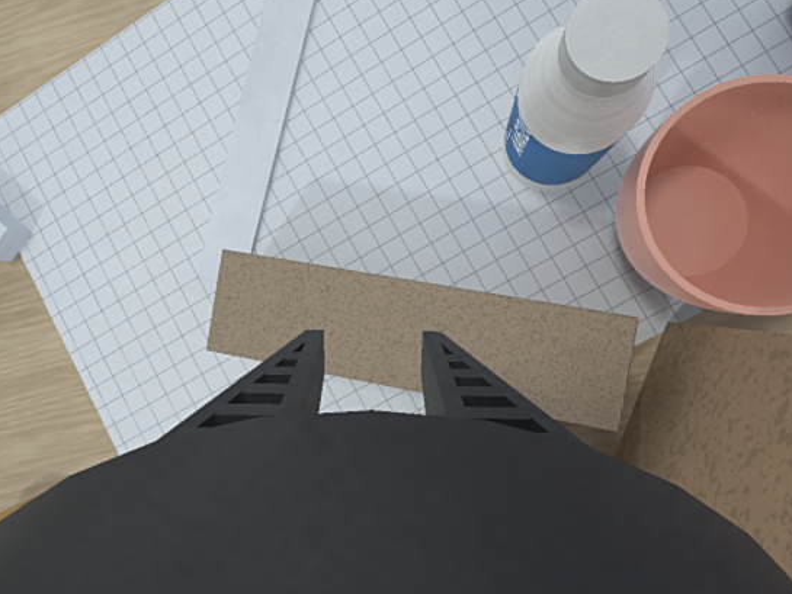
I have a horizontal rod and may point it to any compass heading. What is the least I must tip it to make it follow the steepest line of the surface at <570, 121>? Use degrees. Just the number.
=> 66
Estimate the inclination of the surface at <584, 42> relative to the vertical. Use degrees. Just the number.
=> 90
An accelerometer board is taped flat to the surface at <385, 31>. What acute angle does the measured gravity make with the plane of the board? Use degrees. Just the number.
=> 90
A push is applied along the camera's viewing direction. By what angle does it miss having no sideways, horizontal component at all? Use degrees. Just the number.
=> 6
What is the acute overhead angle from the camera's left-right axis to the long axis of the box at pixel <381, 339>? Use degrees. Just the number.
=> 10
